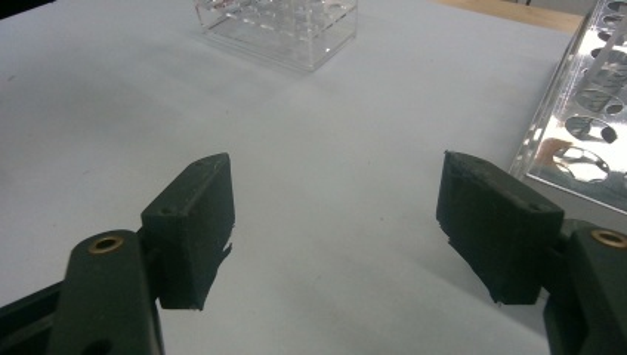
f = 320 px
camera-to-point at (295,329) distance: 159 mm.
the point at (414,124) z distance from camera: 251 mm.
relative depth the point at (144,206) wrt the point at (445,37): -122 mm.
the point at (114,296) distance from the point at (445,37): 367 mm.
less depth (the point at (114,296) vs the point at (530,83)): The point at (114,296).
